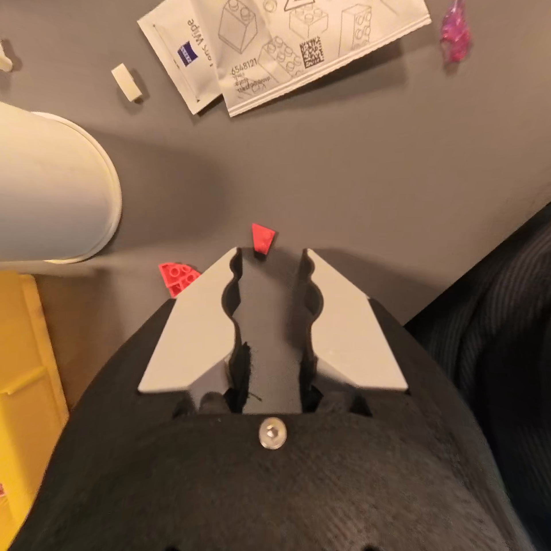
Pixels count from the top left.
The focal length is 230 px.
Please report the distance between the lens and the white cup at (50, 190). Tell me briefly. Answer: Roughly 0.109 m.
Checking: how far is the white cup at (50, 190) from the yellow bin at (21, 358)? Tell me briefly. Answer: It comes to 0.098 m.
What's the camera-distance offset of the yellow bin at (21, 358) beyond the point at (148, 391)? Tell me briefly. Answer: The yellow bin at (21, 358) is farther by 0.070 m.
